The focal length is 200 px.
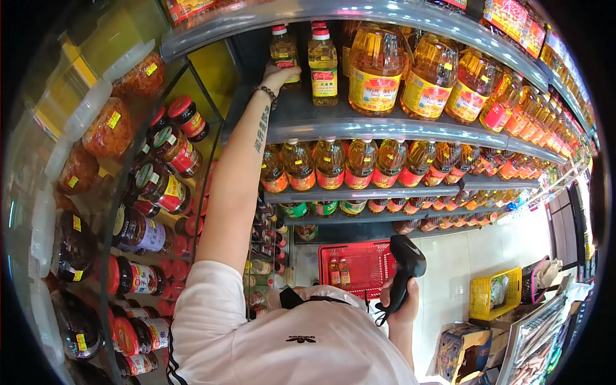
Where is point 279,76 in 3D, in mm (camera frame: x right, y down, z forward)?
(-60, -293, 398)

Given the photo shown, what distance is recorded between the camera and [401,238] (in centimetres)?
35.7

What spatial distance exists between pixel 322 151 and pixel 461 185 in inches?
27.09

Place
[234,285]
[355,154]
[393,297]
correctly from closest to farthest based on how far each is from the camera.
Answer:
[234,285], [393,297], [355,154]

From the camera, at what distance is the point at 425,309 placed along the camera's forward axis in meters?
1.37

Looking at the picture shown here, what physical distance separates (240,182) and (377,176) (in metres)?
0.57

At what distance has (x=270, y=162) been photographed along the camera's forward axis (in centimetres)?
64.5

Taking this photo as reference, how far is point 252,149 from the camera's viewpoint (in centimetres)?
32.8

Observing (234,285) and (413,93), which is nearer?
(234,285)

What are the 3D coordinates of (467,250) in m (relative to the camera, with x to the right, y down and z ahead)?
(1.668, 0.521, 1.468)

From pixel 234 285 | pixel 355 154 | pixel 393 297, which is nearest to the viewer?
pixel 234 285

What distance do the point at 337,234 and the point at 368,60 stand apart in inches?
59.65

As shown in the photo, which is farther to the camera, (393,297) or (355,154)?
(355,154)

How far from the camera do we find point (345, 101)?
0.44m

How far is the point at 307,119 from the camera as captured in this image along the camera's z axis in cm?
49.5

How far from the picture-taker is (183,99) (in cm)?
34.0

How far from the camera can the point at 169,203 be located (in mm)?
311

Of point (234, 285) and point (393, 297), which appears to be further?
point (393, 297)

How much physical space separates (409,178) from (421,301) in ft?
4.51

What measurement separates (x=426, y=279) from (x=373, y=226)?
0.74 m

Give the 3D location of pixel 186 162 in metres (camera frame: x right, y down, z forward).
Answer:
(-0.244, -0.077, 0.347)

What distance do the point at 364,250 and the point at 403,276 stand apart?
1.02 meters

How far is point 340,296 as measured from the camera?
0.55 meters
